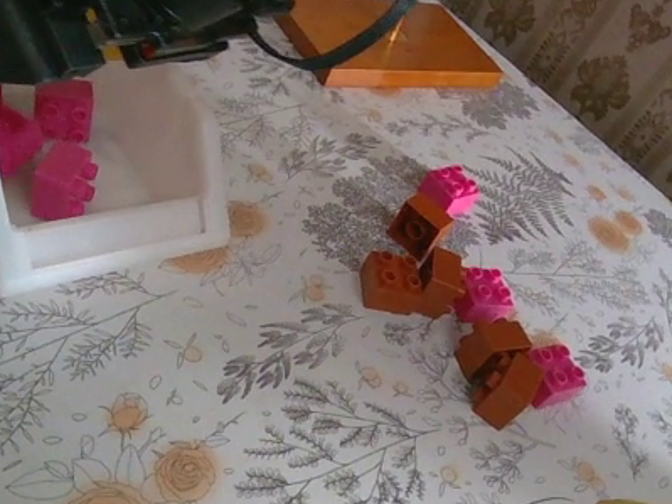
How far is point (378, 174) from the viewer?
502 millimetres

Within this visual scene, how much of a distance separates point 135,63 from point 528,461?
0.947 ft

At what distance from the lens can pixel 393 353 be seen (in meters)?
0.385

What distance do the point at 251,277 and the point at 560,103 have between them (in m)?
0.527

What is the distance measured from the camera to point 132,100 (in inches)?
15.41

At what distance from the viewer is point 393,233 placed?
45.6 centimetres

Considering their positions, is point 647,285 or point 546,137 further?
point 546,137

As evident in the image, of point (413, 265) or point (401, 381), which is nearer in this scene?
point (401, 381)

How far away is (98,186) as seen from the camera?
0.387 m

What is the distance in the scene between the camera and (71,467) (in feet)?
0.897

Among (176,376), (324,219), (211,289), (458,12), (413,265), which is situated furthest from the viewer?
(458,12)

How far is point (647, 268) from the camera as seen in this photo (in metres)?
0.553

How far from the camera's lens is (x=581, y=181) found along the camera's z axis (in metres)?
0.614

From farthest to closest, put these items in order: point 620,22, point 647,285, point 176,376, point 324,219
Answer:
1. point 620,22
2. point 647,285
3. point 324,219
4. point 176,376

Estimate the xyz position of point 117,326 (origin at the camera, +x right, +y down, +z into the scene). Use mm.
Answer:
(-111, 38, 330)

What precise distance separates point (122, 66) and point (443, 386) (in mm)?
267

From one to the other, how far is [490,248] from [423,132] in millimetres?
132

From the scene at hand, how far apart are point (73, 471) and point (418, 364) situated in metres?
0.199

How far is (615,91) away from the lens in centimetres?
72.2

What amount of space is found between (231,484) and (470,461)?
0.135m

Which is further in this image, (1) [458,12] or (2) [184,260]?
(1) [458,12]

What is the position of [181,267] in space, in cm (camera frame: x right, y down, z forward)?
(-8.8, 0.9, 37.1)

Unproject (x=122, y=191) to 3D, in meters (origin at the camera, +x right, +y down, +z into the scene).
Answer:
(-0.127, -0.036, 0.392)
